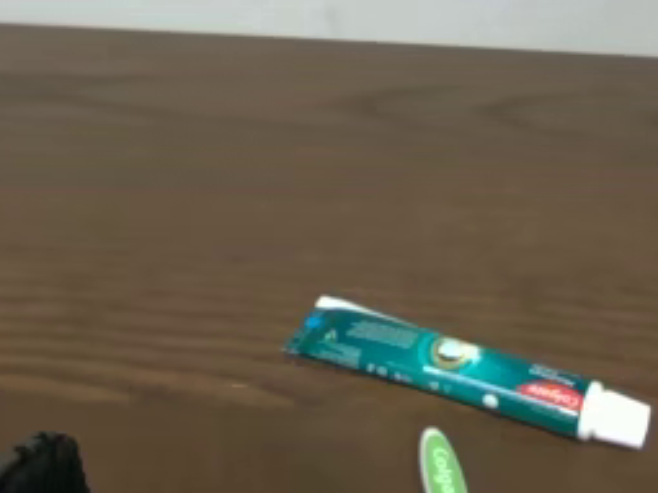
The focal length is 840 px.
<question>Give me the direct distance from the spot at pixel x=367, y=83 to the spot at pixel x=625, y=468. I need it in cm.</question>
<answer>32.4 cm</answer>
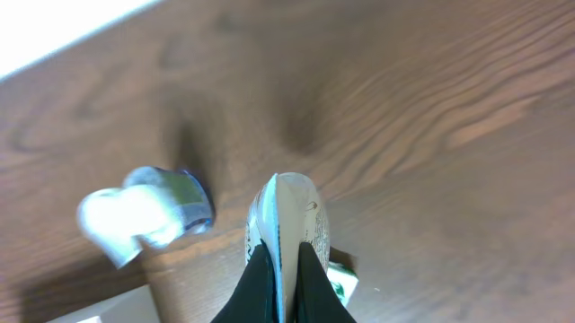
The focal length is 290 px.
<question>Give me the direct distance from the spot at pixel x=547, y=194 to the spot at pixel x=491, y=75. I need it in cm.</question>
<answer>15.0 cm</answer>
